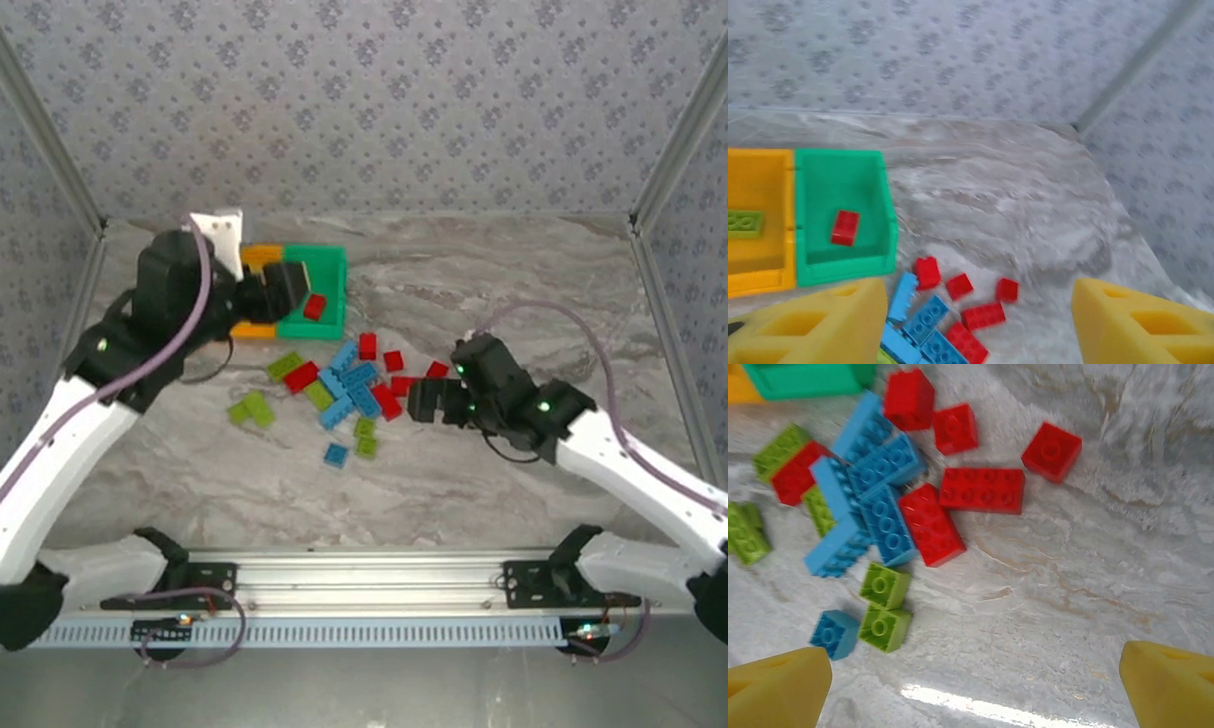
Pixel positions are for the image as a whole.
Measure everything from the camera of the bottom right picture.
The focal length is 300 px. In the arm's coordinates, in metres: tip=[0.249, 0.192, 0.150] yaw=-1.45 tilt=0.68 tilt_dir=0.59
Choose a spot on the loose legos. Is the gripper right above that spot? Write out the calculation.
Loose legos: at (884, 519)
Spot straight below the gripper: (1038, 619)
Gap right in the picture ≈ -0.120 m
Gap up in the picture ≈ 0.082 m
Picture right, in the arm's axes = (cos(yaw), sin(yaw)) = (cos(-1.45), sin(-1.45)) = (0.121, -0.993)
Picture up, in the arm's axes = (-sin(yaw), cos(yaw)) = (0.993, 0.121)
Move = gap right × picture right + gap up × picture up = -0.120 × (0.121, -0.993) + 0.082 × (0.993, 0.121) = (0.067, 0.129) m
Target = tip + move = (0.249, 0.192) + (0.067, 0.129) = (0.316, 0.321) m
Length of the move = √(0.067² + 0.129²) = 0.145 m
Lined up (within 0.02 m)? 0.145 ≥ 0.02, so no
